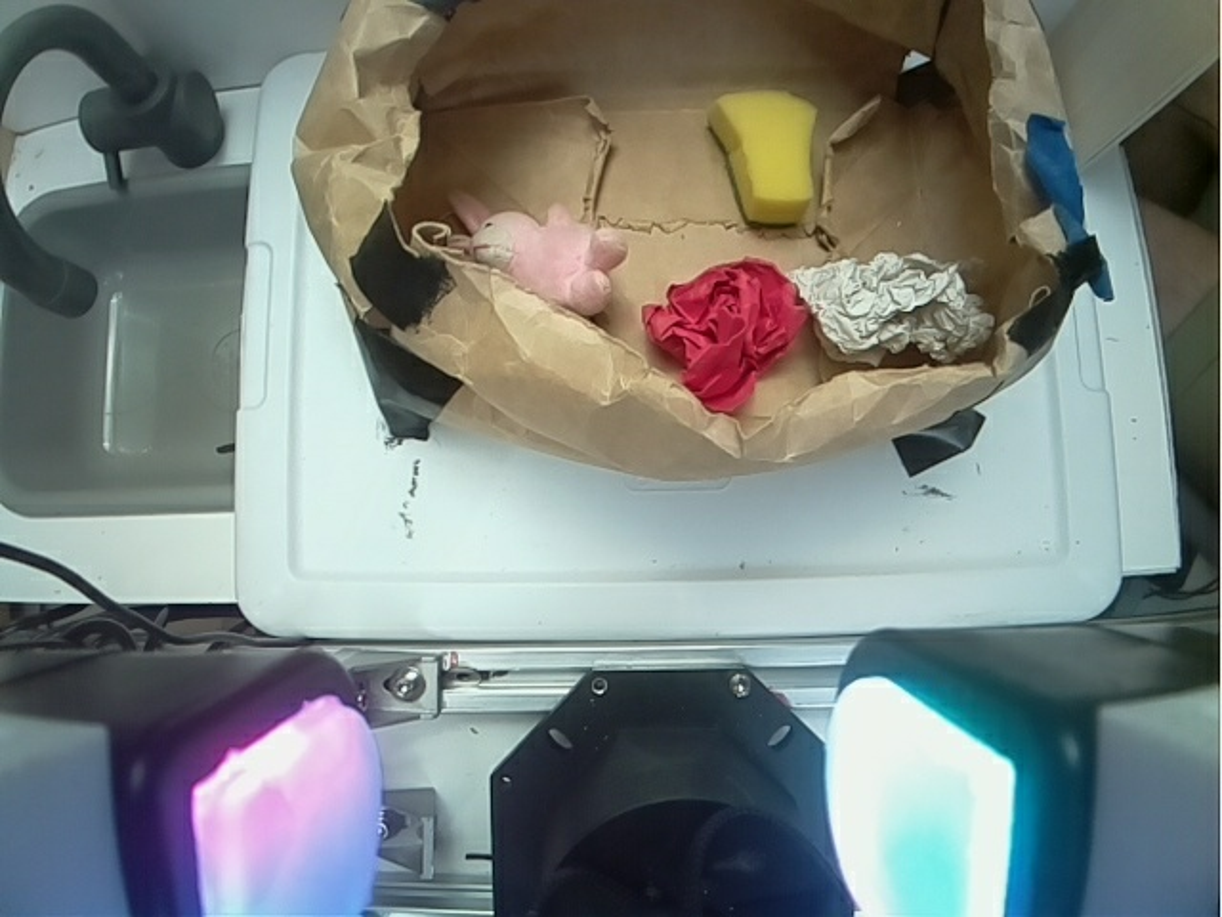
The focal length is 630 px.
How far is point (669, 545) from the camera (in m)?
0.28
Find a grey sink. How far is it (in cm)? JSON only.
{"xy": [115, 365], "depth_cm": 31.9}
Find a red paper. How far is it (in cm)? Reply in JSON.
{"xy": [726, 325], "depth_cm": 24.0}
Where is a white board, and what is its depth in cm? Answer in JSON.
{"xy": [669, 545], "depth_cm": 28.1}
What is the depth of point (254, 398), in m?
0.29
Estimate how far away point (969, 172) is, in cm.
27.2
